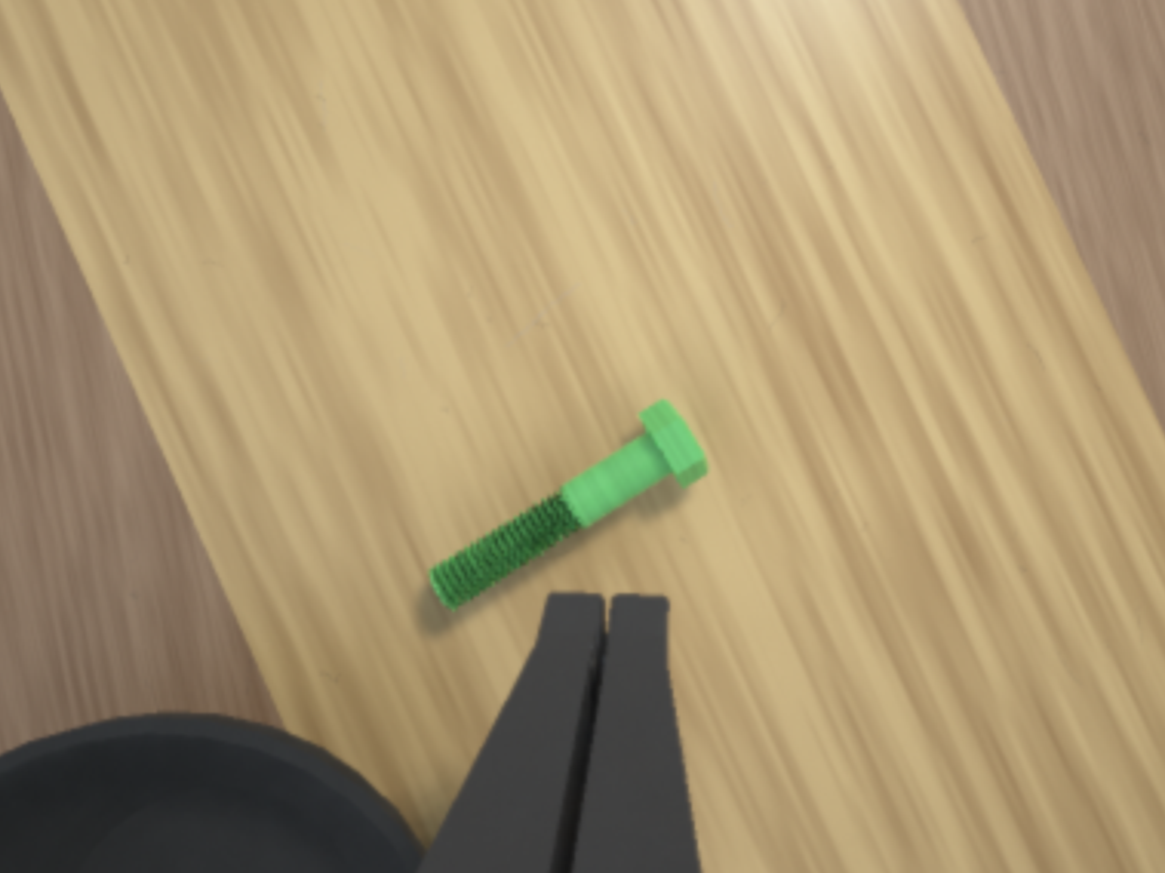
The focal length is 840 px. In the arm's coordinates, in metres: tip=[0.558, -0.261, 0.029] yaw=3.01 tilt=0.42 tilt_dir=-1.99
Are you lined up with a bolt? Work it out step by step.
Bolt: at (576, 505)
Spot straight below the gripper: (594, 546)
Gap right in the image ≈ -0.006 m
Gap up in the image ≈ 0.011 m
Image right, in the arm's axes = (cos(yaw), sin(yaw)) = (cos(3.01), sin(3.01)) = (-0.991, 0.131)
Image up, in the arm's axes = (-sin(yaw), cos(yaw)) = (-0.131, -0.991)
Move = gap right · image right + gap up · image up = -0.006 · (-0.991, 0.131) + 0.011 · (-0.131, -0.991) = (0.005, -0.012) m
Target = tip + move = (0.558, -0.261) + (0.005, -0.012) = (0.563, -0.273) m
Length of the move = √(0.005² + (-0.012)²) = 0.013 m
Lined up (within 0.02 m)? 0.013 < 0.02, so yes
